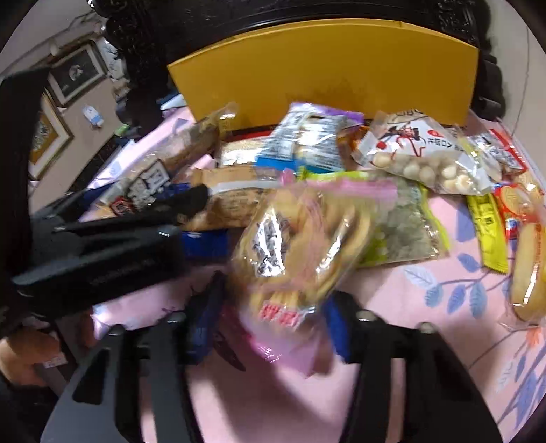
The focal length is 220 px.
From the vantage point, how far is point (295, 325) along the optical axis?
3.49 inches

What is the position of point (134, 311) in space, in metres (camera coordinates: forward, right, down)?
(0.142, -0.116, 0.076)

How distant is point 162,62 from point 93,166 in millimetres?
3187

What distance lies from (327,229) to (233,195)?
0.249ft

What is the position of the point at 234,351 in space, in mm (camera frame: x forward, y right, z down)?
(112, -23, 79)

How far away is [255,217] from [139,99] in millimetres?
419

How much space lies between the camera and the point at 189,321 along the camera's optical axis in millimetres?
75

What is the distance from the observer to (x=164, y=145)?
0.167 m

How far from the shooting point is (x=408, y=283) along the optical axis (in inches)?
4.30

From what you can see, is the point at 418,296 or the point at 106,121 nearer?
the point at 418,296

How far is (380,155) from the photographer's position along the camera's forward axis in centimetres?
12.4

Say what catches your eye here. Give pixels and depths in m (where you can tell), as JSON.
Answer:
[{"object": "bun", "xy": [530, 278]}, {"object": "yellow box", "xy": [327, 72], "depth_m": 0.156}, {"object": "yellow bar", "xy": [488, 222]}, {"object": "green bag", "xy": [400, 229], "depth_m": 0.117}]

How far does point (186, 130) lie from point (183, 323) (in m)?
0.169

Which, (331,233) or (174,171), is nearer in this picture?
(331,233)

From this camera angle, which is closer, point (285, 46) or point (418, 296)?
point (418, 296)

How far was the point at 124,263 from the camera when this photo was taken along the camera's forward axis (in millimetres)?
63

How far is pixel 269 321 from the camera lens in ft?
0.305

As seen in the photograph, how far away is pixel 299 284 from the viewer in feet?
0.308
